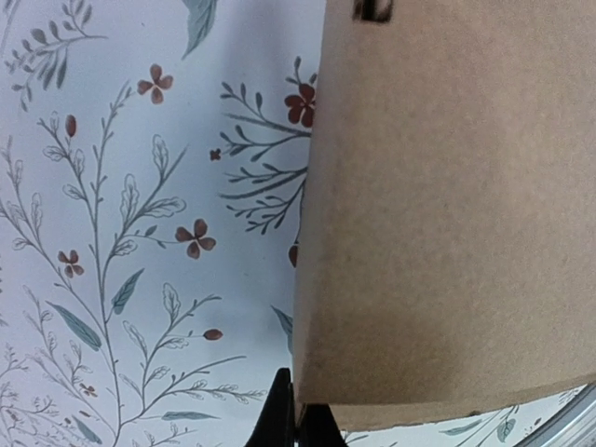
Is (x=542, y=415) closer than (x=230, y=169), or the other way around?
(x=230, y=169)

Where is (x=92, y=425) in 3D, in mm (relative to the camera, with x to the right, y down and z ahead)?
(-135, 138, 151)

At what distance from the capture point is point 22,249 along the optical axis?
0.11 meters

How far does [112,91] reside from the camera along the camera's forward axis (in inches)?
3.59

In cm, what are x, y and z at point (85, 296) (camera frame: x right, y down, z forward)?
(-9.3, 3.5, 11.7)

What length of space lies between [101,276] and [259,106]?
93mm

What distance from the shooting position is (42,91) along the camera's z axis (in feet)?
0.29

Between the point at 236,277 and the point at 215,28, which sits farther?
the point at 236,277

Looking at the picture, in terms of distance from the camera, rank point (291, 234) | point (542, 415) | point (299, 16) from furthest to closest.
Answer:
point (542, 415)
point (291, 234)
point (299, 16)

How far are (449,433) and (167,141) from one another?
21.0cm

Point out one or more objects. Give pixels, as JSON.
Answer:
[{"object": "cardboard wall", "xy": [447, 205]}]

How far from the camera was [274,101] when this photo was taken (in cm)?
9.3

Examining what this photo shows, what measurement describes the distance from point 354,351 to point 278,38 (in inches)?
3.47

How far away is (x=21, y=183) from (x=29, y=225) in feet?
0.06

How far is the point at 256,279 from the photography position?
112 millimetres

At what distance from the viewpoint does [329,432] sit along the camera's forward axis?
0.06 metres

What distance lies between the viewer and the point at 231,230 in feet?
0.35

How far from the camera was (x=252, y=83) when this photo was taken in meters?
0.09
